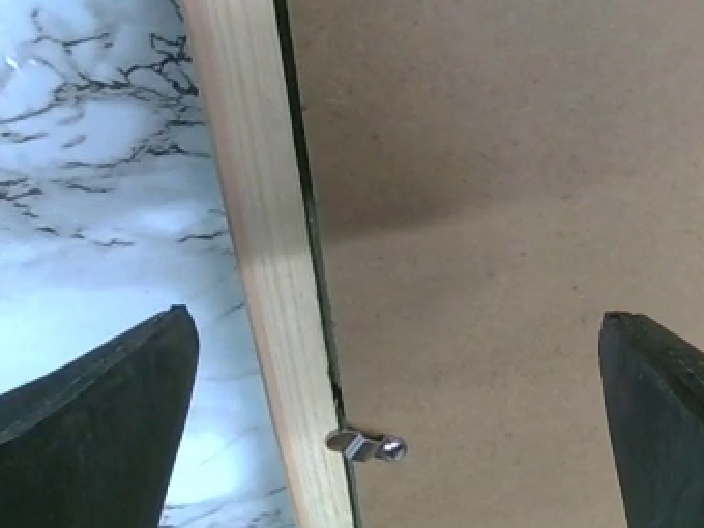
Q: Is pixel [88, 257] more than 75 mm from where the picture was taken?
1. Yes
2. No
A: 1
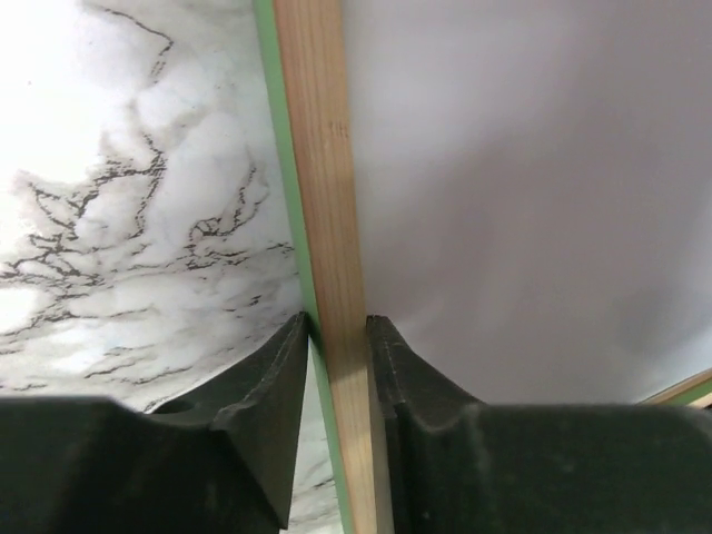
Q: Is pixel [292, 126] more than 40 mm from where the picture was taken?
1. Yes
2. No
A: 1
